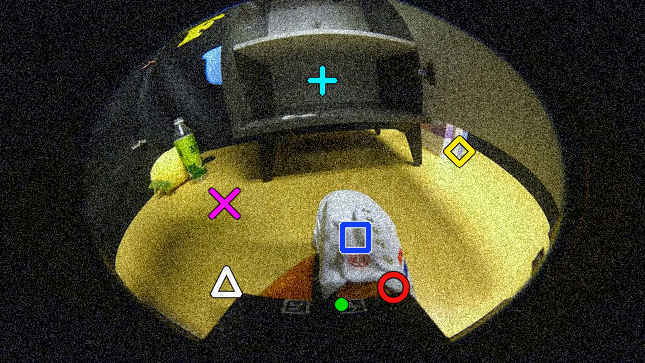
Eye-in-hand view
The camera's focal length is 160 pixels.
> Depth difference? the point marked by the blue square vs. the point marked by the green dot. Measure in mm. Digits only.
58
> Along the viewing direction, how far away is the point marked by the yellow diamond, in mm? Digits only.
331
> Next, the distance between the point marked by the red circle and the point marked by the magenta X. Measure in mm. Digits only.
288
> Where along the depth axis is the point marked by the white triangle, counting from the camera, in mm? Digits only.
131
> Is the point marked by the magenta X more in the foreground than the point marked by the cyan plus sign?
Yes.
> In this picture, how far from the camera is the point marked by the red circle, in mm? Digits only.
82
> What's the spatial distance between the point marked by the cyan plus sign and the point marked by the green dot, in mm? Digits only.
547
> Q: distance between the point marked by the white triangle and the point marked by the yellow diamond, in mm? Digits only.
568
